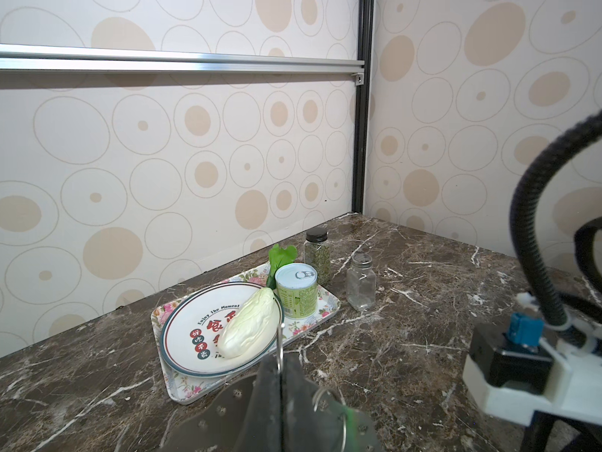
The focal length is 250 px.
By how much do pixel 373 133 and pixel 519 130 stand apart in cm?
36.5

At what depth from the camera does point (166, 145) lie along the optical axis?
51.2cm

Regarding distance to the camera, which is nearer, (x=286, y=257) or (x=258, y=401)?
(x=258, y=401)

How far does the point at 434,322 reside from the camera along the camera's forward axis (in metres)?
0.435

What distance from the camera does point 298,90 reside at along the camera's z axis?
2.287ft

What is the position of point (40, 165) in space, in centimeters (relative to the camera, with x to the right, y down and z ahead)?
(-44.2, -9.5, 38.7)

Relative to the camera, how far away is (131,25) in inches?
16.62

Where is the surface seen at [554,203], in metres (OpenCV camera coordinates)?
(0.537, -0.045, 0.590)

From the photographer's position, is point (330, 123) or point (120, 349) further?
point (330, 123)

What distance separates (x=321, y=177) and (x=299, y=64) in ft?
1.026

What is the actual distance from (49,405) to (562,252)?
0.964 meters

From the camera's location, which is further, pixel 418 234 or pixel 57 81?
pixel 418 234

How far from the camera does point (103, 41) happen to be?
15.86 inches

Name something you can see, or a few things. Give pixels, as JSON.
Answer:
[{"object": "small wire ring", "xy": [327, 394]}]

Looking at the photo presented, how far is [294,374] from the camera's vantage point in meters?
0.081

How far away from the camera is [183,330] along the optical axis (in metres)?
0.405

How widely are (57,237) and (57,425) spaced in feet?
0.952

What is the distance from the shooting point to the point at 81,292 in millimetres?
463
